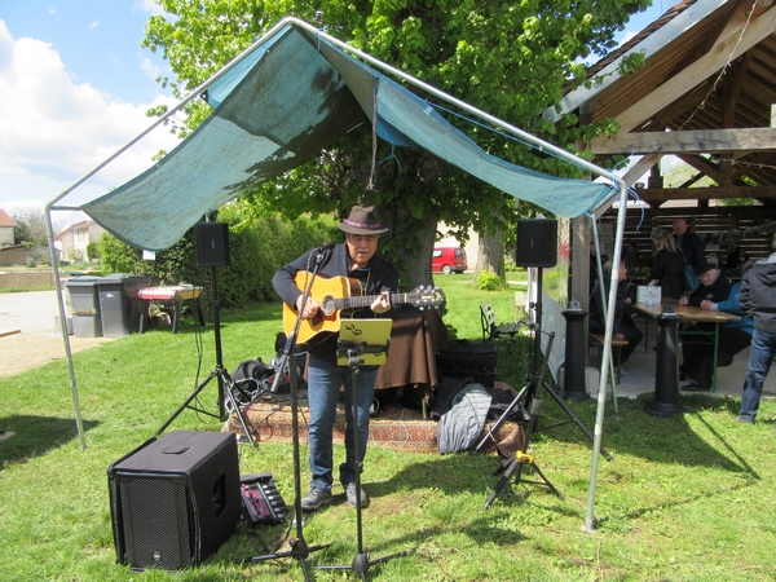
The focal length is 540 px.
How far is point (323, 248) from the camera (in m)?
3.461
